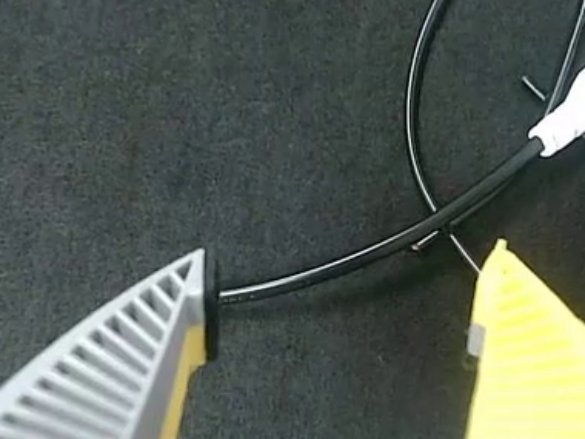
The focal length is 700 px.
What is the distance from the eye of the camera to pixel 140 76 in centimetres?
20.8

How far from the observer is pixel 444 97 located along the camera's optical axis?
212mm

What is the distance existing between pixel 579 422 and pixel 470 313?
0.364ft

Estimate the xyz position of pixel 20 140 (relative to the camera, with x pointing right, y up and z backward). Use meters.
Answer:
(-0.081, 0.023, -0.204)

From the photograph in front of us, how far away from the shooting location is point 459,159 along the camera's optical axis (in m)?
0.211

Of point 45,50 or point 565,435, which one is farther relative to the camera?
point 45,50

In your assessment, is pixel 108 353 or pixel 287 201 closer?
pixel 108 353

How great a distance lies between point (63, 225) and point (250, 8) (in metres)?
0.087

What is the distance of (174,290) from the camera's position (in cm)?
11.6

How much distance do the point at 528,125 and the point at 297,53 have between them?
0.072 m

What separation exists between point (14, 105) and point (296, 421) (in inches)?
4.85

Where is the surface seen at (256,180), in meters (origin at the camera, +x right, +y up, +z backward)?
(-0.011, 0.011, -0.206)

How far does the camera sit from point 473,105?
0.698 feet

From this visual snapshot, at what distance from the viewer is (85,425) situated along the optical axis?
88 mm

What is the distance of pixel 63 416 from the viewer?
89 millimetres

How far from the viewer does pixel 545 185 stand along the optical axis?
0.694ft

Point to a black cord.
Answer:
(310, 270)
